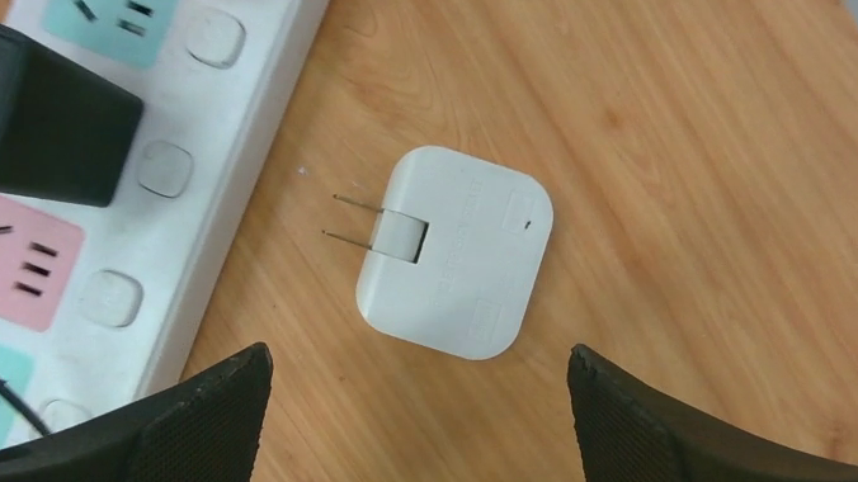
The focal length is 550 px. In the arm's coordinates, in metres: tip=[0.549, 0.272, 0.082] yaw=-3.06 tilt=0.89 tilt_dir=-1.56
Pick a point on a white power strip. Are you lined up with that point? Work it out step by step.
White power strip: at (99, 353)
Where the gripper would land if it went straight down: (414, 344)
Offset right in the picture ≈ -0.095 m
Offset up in the picture ≈ -0.001 m
Picture right, in the arm's axes = (cos(yaw), sin(yaw)) = (cos(-3.06), sin(-3.06)) = (-0.997, -0.082)
Picture up, in the arm's axes = (-sin(yaw), cos(yaw)) = (0.082, -0.997)
Move = offset right * picture right + offset up * picture up = -0.095 * (-0.997, -0.082) + (-0.001) * (0.082, -0.997) = (0.095, 0.009) m
New position = tip + move = (0.549, 0.272) + (0.095, 0.009) = (0.644, 0.281) m
Distance to move = sqrt(0.095^2 + 0.009^2) = 0.095 m
Lined up (within 0.02 m)? 0.095 >= 0.02, so no
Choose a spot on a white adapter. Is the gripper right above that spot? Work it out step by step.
White adapter: at (466, 213)
Where the gripper would land if it went straight down: (414, 344)
Offset right in the picture ≈ 0.017 m
Offset up in the picture ≈ 0.044 m
Picture right, in the arm's axes = (cos(yaw), sin(yaw)) = (cos(-3.06), sin(-3.06)) = (-0.997, -0.082)
Picture up, in the arm's axes = (-sin(yaw), cos(yaw)) = (0.082, -0.997)
Move = offset right * picture right + offset up * picture up = 0.017 * (-0.997, -0.082) + 0.044 * (0.082, -0.997) = (-0.013, -0.045) m
New position = tip + move = (0.549, 0.272) + (-0.013, -0.045) = (0.536, 0.227) m
Distance to move = sqrt((-0.013)^2 + (-0.045)^2) = 0.047 m
Lined up (within 0.02 m)? 0.047 >= 0.02, so no
